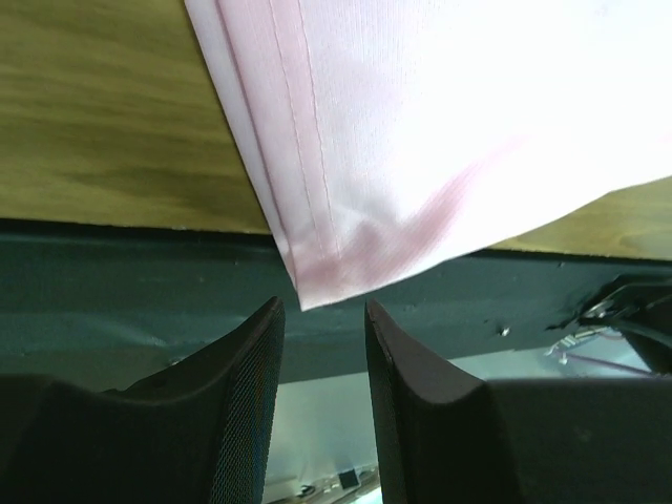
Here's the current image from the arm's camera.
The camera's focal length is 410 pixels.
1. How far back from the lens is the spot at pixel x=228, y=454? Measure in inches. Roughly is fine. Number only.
3
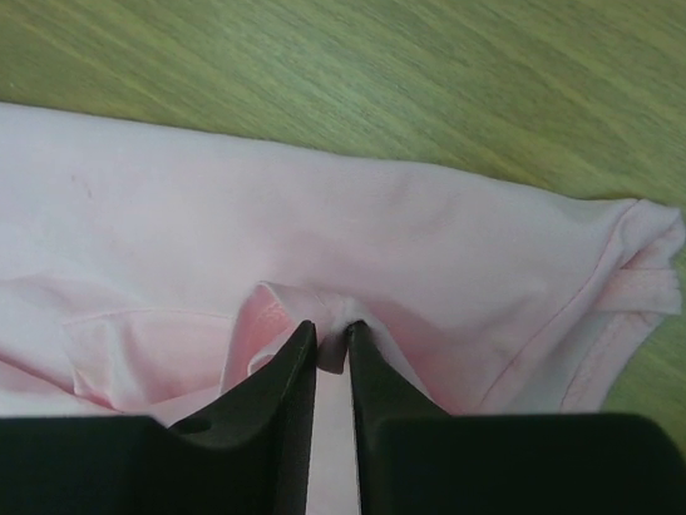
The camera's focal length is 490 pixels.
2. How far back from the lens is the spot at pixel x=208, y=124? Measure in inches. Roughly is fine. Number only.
8
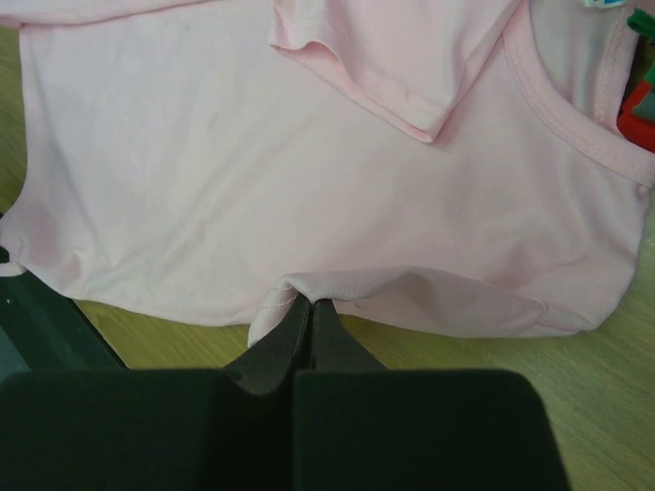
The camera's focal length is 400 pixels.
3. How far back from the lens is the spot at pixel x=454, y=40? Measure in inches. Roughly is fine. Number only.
9
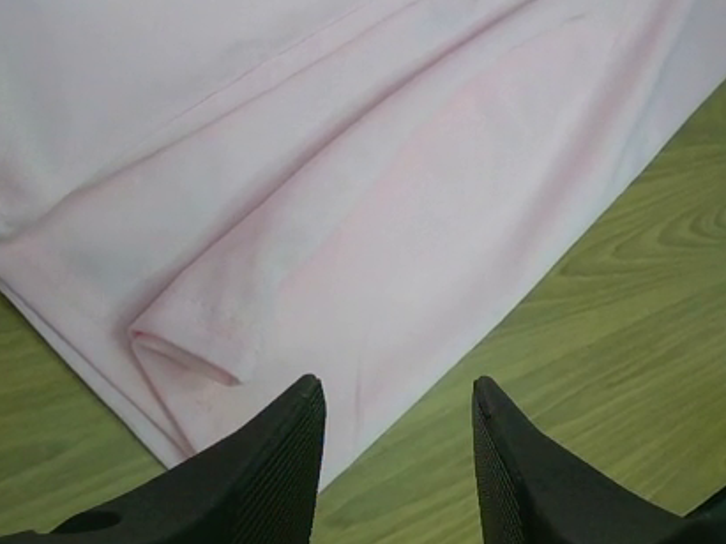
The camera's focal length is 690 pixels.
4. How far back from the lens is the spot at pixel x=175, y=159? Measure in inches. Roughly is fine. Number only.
10
